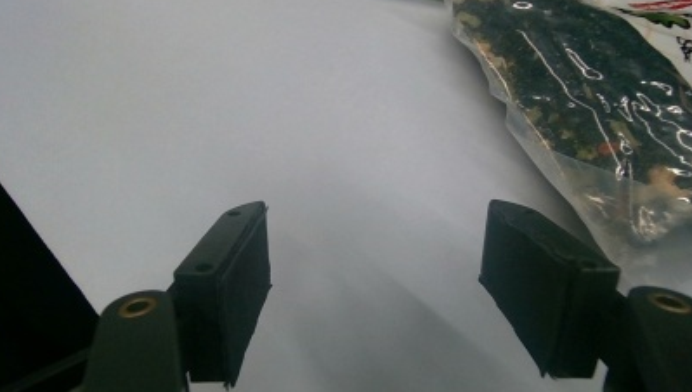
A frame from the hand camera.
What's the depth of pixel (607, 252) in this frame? Around 12.0 cm.
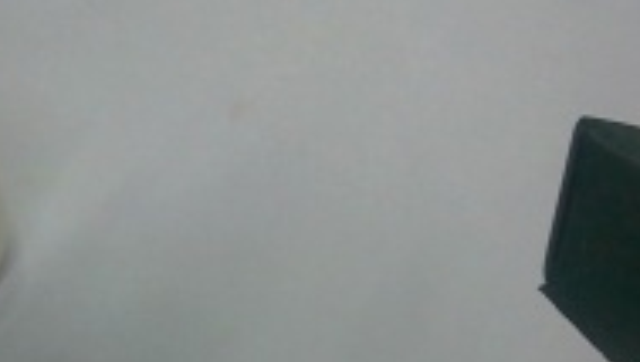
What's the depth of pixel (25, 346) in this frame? Around 16.3 cm.
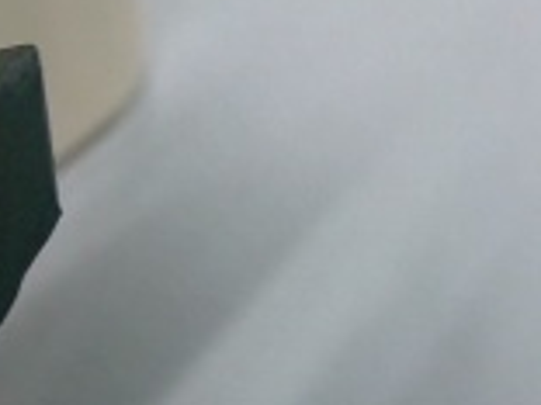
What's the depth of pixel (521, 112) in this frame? Around 18.7 cm.
